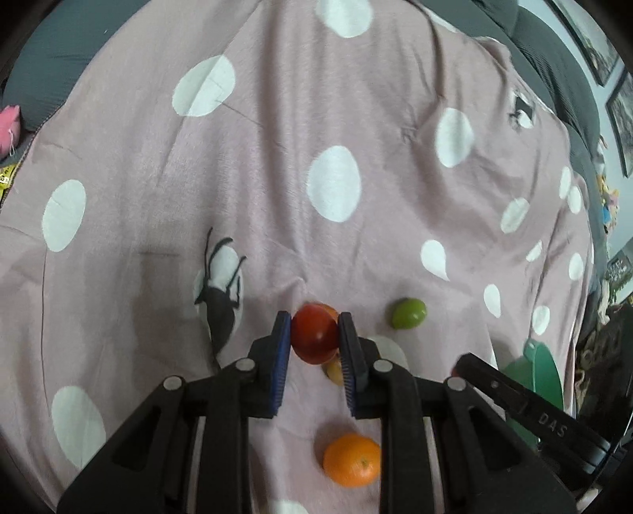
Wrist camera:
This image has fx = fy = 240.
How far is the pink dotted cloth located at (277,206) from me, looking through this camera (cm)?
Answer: Depth: 19 centimeters.
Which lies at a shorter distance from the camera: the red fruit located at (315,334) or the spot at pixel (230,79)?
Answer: I'd say the red fruit located at (315,334).
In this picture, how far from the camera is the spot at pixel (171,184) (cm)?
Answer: It's 17 centimeters away.
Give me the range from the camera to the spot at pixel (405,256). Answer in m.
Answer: Looks like 0.28 meters.
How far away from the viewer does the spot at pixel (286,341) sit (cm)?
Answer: Roughly 10 centimeters.
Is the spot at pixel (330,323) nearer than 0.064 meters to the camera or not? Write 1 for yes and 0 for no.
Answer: 0
